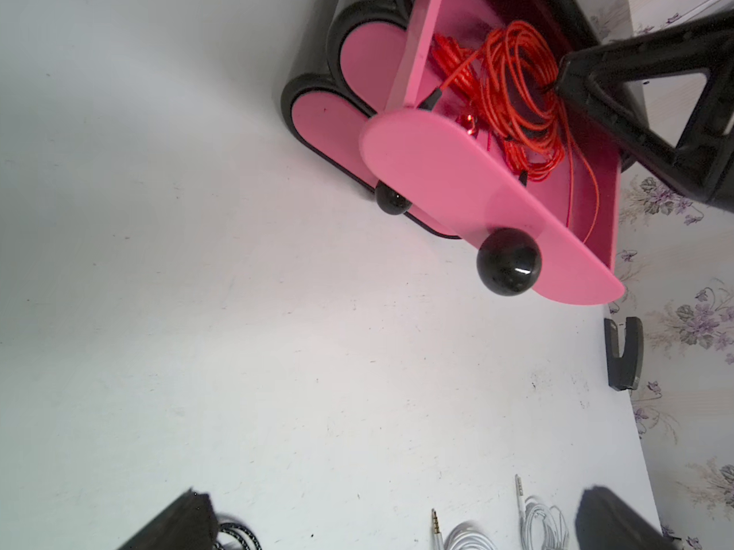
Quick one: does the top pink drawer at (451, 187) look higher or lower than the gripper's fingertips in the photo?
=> higher
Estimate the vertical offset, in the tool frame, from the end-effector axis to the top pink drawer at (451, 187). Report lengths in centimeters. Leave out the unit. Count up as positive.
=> +5.0
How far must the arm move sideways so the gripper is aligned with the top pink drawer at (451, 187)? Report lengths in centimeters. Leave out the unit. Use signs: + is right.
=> +2.3
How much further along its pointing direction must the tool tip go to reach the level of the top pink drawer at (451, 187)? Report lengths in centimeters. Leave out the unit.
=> 10.5
